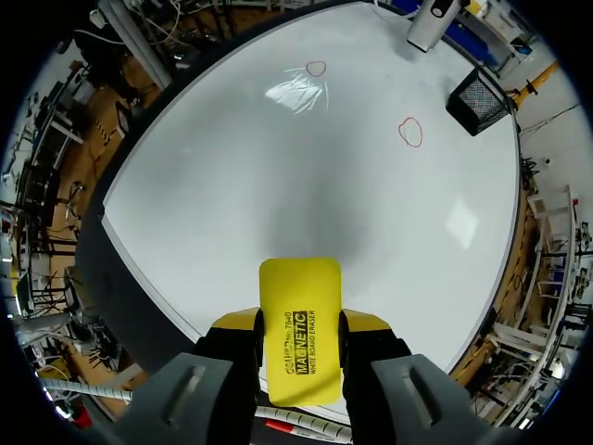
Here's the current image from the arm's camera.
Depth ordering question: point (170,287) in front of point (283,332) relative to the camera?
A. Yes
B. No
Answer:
B
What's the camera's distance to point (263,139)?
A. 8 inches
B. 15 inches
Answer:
A
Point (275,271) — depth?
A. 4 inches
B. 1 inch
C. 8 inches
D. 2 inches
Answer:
A
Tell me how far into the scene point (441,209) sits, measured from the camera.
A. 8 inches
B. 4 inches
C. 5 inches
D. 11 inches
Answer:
A
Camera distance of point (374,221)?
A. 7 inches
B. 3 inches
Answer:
A
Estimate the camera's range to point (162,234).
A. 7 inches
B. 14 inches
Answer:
A
